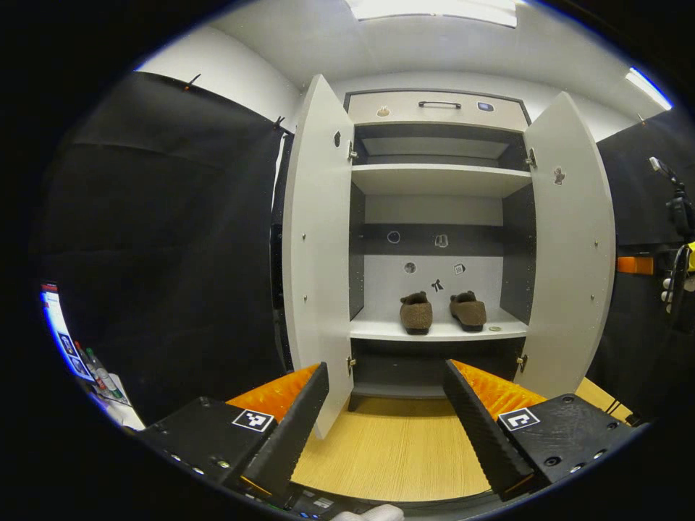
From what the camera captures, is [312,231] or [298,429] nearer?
[298,429]

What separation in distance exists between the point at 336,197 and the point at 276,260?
0.913m

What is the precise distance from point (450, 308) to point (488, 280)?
22.7cm

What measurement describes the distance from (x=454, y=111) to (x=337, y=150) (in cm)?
36.8

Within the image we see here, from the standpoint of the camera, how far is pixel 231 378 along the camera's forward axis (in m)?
0.945

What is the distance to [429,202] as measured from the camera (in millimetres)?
775

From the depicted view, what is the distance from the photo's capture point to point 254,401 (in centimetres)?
9.3

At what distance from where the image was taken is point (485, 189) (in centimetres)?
60.9

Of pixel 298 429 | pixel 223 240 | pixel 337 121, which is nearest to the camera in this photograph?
pixel 298 429

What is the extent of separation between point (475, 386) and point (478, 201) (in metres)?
0.826

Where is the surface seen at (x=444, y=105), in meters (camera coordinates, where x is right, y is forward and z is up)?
(0.249, 0.476, 0.510)

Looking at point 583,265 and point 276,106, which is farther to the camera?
point 276,106

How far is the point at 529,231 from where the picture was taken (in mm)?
490

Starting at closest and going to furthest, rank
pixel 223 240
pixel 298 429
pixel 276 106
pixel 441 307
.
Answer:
pixel 298 429
pixel 441 307
pixel 223 240
pixel 276 106

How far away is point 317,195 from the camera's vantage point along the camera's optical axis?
40.1cm

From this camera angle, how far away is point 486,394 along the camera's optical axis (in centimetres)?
8.5

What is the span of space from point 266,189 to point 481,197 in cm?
106.7

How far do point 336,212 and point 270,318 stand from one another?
102.7 centimetres

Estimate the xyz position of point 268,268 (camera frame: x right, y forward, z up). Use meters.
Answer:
(-0.448, 1.263, -0.047)

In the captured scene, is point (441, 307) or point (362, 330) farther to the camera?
point (441, 307)

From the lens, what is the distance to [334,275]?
1.642 ft

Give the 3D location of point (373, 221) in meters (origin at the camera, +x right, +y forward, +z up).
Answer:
(0.093, 0.823, 0.160)

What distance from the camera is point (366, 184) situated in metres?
0.677
